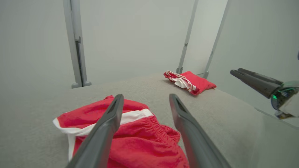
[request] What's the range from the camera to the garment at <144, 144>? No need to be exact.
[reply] 0.16 metres
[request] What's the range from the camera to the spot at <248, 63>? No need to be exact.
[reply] 0.83 metres
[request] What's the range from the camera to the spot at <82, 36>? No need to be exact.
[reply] 0.61 metres
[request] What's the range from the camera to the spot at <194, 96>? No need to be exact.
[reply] 0.43 metres
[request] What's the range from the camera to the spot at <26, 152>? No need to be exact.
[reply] 0.18 metres
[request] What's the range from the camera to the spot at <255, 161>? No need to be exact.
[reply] 0.23 metres
